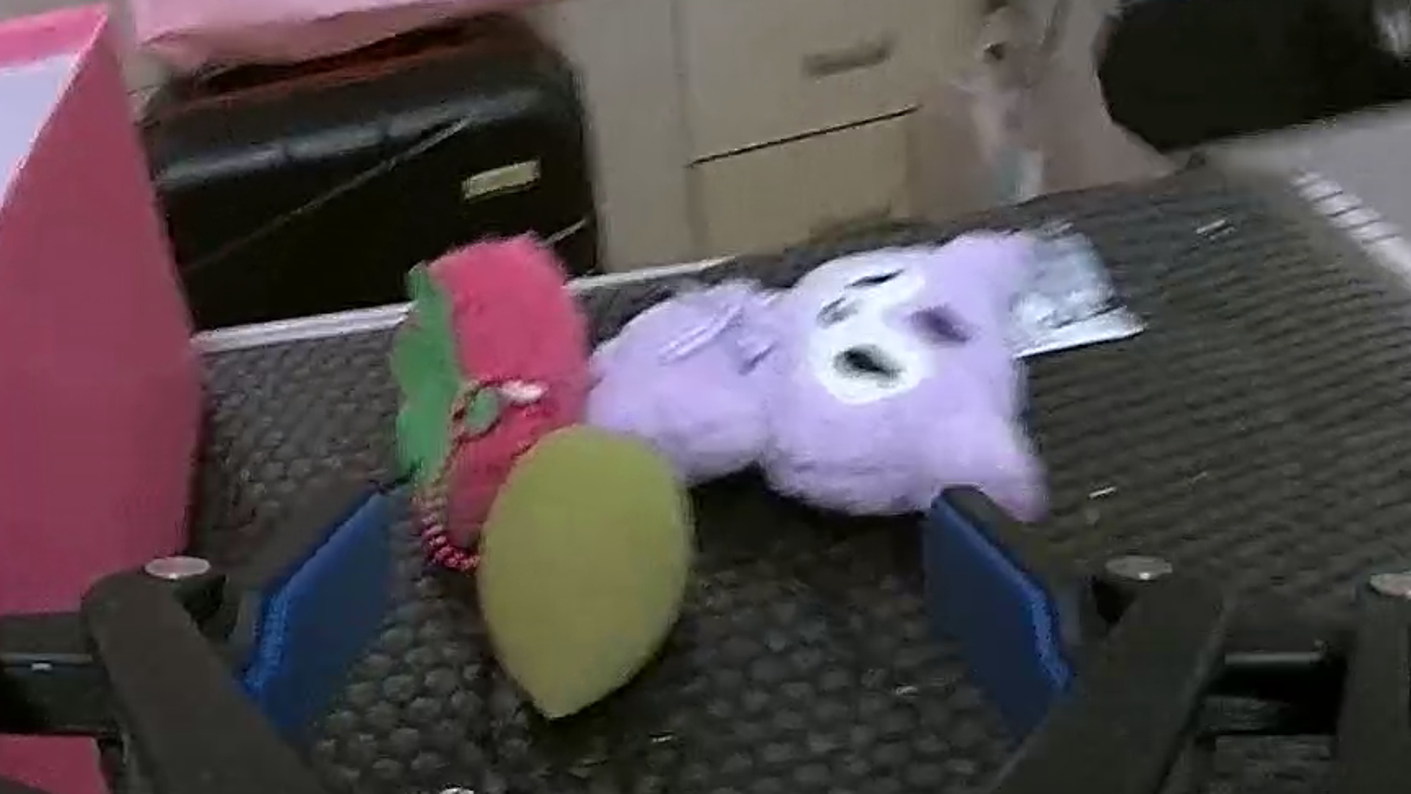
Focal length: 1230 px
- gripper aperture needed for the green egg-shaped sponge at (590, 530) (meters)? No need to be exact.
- I'd say 0.04 m.
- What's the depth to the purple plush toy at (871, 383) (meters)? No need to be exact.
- Somewhere near 0.25 m.
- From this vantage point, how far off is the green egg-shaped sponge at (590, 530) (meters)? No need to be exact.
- 0.22 m or so.
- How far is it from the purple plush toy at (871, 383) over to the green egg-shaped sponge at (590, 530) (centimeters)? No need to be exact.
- Straight line: 7 cm.
